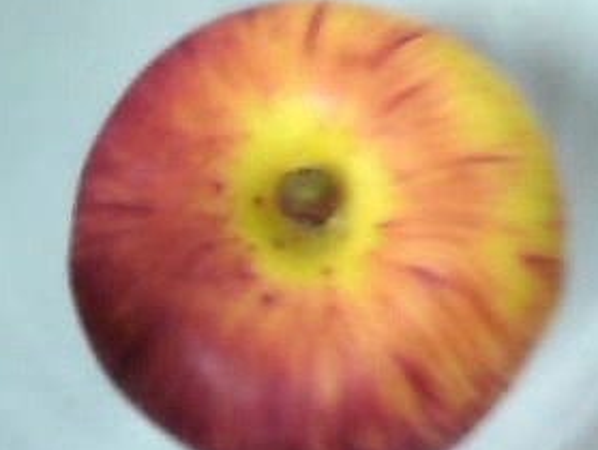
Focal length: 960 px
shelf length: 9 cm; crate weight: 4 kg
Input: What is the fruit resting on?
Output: The apple appears to be on a pale bluish-white surface.
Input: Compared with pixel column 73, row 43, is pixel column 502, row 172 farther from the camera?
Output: No.
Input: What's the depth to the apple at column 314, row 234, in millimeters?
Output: Around 121 millimetres.
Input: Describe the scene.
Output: A round apple with red, orange and yellow streaks fills most of the view, seen from its stem end. A yellow patch with a few dark specks surrounds the brownish stem. The background is a plain, pale bluish-white surface, and the image is a little blurry.
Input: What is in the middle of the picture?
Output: It is the short, brownish stem of an apple.
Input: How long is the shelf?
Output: The shelf is 9 cm long.
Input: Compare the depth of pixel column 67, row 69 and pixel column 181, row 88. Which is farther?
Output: Pixel column 67, row 69.
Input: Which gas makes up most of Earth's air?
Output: Nitrogen makes up most of Earth's air.
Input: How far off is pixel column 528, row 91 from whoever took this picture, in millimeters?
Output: Around 185 millimetres.
